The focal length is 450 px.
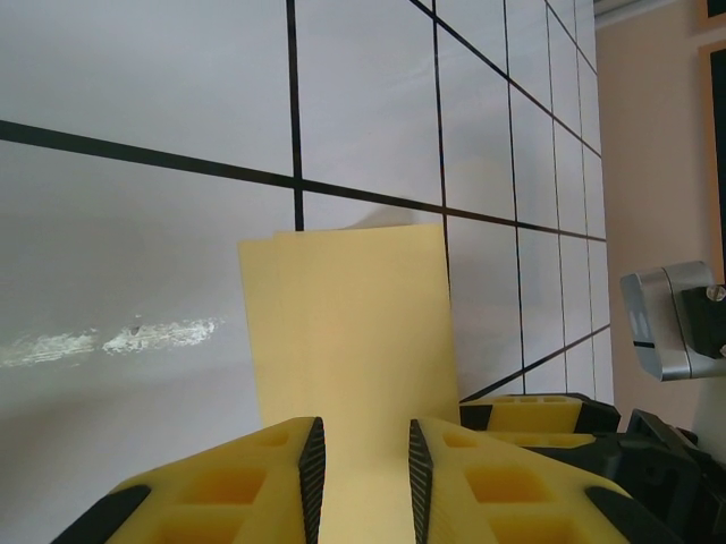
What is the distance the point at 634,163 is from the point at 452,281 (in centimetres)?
48.4

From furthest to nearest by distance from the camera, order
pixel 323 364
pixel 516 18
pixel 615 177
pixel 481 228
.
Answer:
pixel 615 177 > pixel 516 18 > pixel 481 228 > pixel 323 364

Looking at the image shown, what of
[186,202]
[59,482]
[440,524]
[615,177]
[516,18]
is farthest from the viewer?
[615,177]

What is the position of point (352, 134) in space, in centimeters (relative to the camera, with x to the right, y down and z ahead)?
(-0.3, -5.4, 17.4)

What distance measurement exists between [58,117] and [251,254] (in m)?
0.058

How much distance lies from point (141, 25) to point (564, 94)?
406 millimetres

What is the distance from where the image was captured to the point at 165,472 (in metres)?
0.068

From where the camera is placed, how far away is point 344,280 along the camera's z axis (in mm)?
165

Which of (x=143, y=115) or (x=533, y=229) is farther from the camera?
(x=533, y=229)

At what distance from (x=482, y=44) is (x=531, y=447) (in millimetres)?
236

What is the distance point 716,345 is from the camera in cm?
14.9

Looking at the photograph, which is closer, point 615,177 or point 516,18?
point 516,18

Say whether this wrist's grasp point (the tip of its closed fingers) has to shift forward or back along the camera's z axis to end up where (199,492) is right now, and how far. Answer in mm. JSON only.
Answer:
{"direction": "back", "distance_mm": 27}

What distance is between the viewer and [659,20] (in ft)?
1.856

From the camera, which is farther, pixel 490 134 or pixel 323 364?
pixel 490 134

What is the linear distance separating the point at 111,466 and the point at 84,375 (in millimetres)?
22

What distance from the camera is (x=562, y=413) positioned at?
204 millimetres

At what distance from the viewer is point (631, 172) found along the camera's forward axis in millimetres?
576

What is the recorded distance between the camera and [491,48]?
0.940 ft

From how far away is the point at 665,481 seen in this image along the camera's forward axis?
5.31 inches

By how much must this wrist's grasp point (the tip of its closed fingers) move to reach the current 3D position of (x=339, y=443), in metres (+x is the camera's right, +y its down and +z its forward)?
(-0.009, 0.026, 0.065)

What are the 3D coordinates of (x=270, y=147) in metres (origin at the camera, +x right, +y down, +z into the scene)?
(-0.029, -0.040, 0.142)

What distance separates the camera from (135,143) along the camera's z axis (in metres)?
0.109

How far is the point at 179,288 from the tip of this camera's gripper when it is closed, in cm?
6.2

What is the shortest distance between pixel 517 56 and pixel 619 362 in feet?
1.423

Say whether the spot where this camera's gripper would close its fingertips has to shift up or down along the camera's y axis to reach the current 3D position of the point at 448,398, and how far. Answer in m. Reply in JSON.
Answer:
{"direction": "down", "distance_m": 0.020}

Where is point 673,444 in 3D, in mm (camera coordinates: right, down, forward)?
(106, 58, 150)
